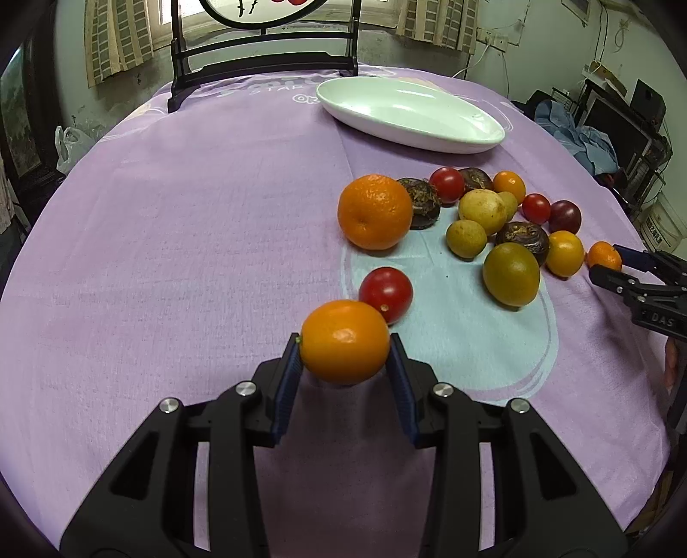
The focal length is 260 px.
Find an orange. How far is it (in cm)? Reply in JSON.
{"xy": [375, 206], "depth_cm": 14.0}
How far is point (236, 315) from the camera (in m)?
0.13
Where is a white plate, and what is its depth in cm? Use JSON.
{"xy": [399, 111], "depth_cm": 31.8}
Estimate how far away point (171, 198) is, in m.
0.18
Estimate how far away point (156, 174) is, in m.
0.20
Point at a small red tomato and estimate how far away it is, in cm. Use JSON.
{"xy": [385, 289], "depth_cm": 12.1}
